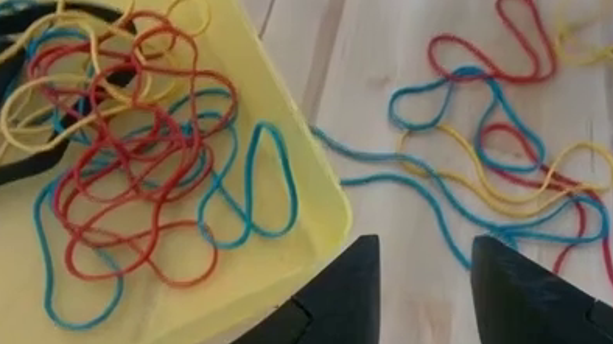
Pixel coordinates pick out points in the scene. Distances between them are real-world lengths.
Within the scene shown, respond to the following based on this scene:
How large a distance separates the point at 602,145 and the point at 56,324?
0.302 meters

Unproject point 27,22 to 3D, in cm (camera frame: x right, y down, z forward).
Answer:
(-14.7, -8.0, 29.2)

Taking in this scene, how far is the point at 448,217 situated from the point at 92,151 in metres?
0.181

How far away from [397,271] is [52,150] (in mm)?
178

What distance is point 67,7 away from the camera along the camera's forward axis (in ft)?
0.973

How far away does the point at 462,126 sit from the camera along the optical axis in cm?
28.7

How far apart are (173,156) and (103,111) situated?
3.9cm

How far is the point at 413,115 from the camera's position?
29.0 centimetres

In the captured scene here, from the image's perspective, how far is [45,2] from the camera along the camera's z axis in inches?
11.65

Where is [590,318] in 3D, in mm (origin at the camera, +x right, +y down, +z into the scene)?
(39, 20, 64)

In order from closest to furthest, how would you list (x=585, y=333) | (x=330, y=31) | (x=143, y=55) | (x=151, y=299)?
(x=585, y=333)
(x=151, y=299)
(x=143, y=55)
(x=330, y=31)

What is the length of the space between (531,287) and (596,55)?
0.301m

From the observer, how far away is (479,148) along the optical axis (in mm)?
280

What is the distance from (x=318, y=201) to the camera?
23.2cm

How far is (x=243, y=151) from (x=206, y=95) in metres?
0.041

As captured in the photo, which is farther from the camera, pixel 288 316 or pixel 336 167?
pixel 336 167

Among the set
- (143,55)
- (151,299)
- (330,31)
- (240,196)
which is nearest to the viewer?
(151,299)

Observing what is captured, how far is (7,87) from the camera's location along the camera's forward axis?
11.13 inches

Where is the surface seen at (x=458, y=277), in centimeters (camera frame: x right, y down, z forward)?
(7.7, 5.4, 24.8)

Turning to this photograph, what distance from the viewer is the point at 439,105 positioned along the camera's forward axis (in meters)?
0.293

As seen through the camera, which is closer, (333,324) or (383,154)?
(333,324)

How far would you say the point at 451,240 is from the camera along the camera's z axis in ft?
0.843

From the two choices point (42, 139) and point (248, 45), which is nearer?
point (248, 45)
